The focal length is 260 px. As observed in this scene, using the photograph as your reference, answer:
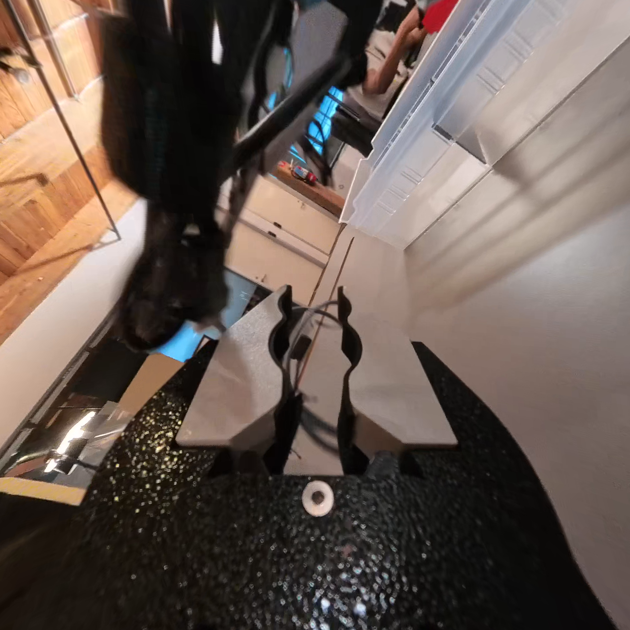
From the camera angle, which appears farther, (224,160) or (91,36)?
(91,36)

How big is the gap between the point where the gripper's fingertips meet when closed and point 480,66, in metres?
0.243

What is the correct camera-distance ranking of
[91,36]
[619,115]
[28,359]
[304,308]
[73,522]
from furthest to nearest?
[28,359] → [91,36] → [304,308] → [73,522] → [619,115]

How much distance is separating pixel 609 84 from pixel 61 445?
1949 millimetres

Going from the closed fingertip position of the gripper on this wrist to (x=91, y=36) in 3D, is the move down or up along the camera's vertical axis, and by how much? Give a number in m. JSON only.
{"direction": "up", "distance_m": 2.758}

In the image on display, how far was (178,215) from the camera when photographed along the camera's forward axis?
3.85 inches

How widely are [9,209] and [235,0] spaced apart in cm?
349.4

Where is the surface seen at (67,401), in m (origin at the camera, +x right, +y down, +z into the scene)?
(-2.924, 1.016, 3.117)

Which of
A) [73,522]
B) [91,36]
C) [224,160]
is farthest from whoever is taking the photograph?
[91,36]

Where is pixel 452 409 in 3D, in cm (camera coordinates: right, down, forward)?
(3.7, 2.5, 7.1)

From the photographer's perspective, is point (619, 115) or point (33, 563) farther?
point (33, 563)

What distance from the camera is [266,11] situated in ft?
0.446

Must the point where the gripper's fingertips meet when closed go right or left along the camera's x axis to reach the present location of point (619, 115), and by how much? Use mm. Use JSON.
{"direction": "right", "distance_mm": 201}

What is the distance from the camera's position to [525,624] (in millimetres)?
37

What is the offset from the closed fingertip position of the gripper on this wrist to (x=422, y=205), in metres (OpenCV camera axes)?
(0.131, -0.118, 0.169)

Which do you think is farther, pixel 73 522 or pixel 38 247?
pixel 38 247

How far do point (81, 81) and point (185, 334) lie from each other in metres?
2.967

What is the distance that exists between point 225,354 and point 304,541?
0.058 meters

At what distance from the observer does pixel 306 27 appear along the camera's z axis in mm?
142

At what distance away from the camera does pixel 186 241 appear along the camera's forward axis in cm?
10.4

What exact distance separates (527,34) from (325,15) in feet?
0.578

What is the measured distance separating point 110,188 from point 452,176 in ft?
16.236

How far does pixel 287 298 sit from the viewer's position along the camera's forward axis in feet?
0.398

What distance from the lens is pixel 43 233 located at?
3199 mm

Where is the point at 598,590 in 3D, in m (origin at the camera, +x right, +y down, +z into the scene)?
(0.101, 0.098, 0.094)

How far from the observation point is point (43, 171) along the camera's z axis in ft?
8.011

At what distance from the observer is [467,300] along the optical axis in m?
0.221
